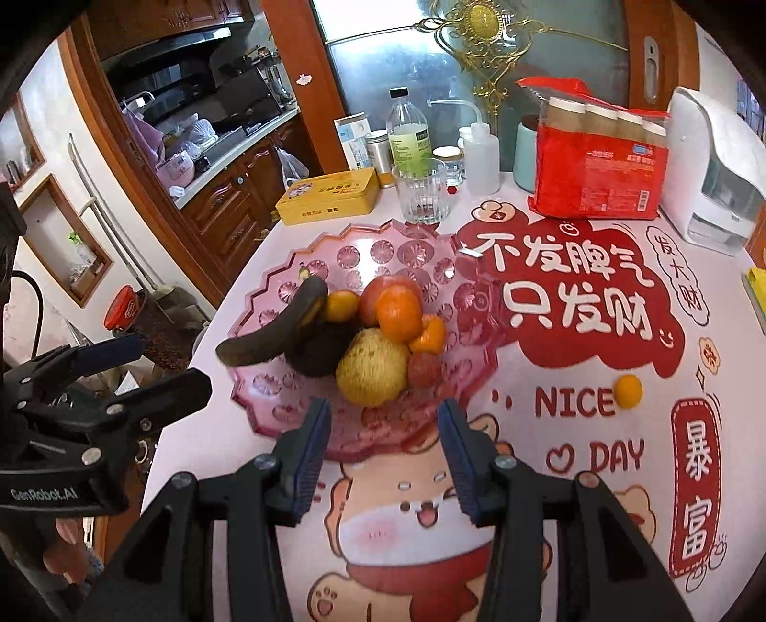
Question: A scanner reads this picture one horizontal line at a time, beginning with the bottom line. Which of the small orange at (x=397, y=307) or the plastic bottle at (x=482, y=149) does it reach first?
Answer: the small orange

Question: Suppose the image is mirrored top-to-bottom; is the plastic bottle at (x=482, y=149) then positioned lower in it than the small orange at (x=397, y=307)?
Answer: yes

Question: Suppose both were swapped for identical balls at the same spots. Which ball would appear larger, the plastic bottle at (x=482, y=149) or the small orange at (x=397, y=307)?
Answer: the small orange

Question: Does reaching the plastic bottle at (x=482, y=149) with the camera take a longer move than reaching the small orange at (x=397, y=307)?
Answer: yes

